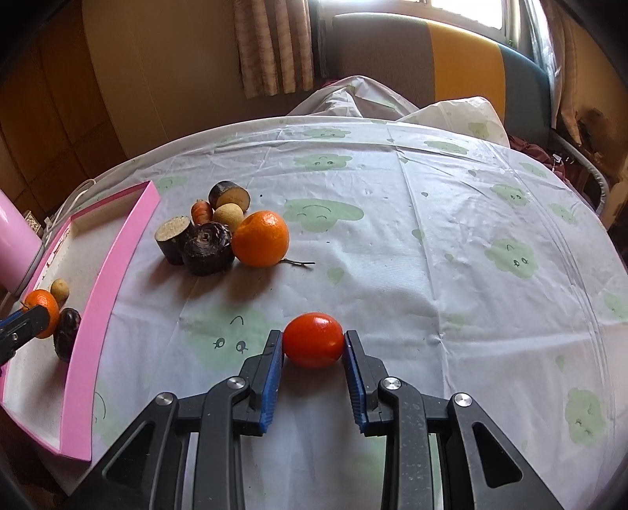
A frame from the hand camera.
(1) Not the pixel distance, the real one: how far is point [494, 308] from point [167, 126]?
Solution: Around 164 cm
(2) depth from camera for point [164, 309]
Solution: Around 15 cm
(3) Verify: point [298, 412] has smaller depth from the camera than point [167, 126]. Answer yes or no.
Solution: Yes
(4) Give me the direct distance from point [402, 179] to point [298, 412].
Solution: Around 23 cm
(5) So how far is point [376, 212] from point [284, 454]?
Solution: Around 19 cm
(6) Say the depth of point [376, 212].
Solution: Around 20 cm
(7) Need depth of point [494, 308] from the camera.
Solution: Around 13 cm
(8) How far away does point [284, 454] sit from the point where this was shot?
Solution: Around 9 cm
